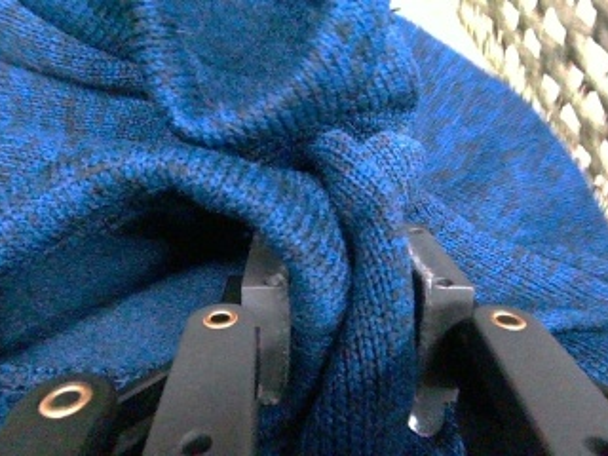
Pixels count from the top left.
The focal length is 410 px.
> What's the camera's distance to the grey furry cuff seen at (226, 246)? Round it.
not in this picture
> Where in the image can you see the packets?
not in this picture
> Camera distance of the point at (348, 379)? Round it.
7cm
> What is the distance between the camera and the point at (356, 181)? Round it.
8cm
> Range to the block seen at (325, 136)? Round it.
not in view
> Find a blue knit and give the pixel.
(356, 285)
